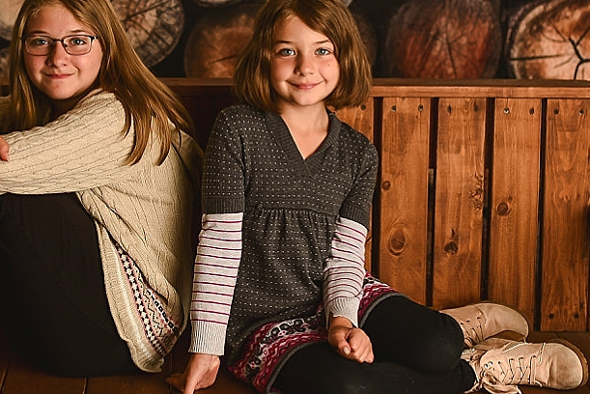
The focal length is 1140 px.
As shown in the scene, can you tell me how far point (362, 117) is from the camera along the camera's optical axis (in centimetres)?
239

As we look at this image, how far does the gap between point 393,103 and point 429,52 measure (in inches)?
16.6

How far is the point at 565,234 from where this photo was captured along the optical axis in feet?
8.08

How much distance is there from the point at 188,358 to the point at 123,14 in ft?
2.96

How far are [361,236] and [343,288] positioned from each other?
14 centimetres

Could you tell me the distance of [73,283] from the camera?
2044mm

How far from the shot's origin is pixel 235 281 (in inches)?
82.7

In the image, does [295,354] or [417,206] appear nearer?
[295,354]

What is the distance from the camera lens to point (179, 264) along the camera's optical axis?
2229 mm

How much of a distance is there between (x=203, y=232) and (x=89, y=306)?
25 centimetres

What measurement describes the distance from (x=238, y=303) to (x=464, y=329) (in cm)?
48

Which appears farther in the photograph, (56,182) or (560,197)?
(560,197)

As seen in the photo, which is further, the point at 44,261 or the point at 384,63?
the point at 384,63

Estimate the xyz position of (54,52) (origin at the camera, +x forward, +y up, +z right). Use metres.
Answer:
(2.09, 0.27, -0.45)

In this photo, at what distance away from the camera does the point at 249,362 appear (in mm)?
2083

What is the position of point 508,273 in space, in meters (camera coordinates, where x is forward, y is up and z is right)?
(2.47, -0.16, 0.44)

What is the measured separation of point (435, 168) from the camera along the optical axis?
95.5 inches

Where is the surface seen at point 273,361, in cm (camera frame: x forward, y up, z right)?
(205, -29, -4)

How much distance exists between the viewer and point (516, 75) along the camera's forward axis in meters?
2.80

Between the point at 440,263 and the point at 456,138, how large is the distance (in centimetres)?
27

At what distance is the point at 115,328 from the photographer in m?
2.09
